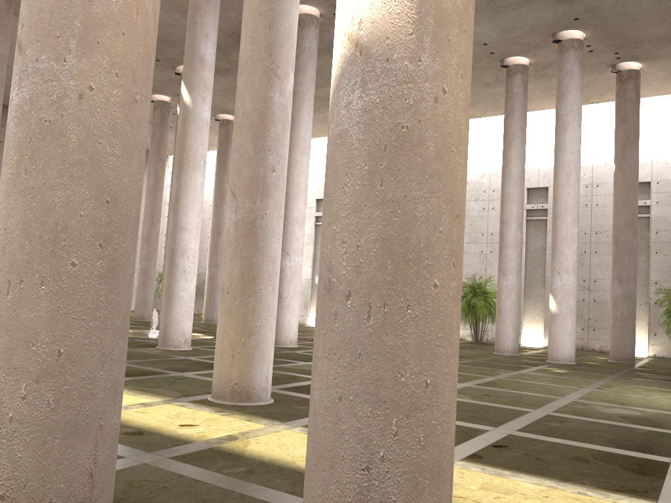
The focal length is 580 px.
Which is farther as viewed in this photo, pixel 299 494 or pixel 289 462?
pixel 289 462

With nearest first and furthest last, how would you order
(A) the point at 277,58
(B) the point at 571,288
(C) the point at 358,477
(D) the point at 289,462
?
(C) the point at 358,477 < (D) the point at 289,462 < (A) the point at 277,58 < (B) the point at 571,288

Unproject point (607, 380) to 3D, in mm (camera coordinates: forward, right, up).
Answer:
(13494, 6307, -3005)

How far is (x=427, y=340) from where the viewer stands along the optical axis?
9.42ft

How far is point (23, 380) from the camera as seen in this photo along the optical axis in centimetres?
311

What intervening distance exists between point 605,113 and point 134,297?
28.7m

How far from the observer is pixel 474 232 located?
28574 mm

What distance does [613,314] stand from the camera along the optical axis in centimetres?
2007

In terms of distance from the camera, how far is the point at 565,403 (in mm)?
9556

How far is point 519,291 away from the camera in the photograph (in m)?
20.1

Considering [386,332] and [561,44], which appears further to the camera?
[561,44]

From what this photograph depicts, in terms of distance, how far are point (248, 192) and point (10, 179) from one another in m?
4.58

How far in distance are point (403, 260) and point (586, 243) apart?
2525 cm

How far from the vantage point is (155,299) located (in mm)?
38449

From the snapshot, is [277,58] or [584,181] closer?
[277,58]

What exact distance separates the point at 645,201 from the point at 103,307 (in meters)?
25.8

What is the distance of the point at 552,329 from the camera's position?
18.0 metres

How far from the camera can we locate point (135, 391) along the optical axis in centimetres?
799

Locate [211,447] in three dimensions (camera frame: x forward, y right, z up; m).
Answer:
(5.36, -1.14, -1.80)

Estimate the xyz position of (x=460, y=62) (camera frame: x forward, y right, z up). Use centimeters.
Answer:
(309, 67, 100)

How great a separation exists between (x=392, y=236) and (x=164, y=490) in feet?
8.59

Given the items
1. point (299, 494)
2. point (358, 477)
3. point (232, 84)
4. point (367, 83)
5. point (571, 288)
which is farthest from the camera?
point (232, 84)

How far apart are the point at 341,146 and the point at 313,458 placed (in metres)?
1.63
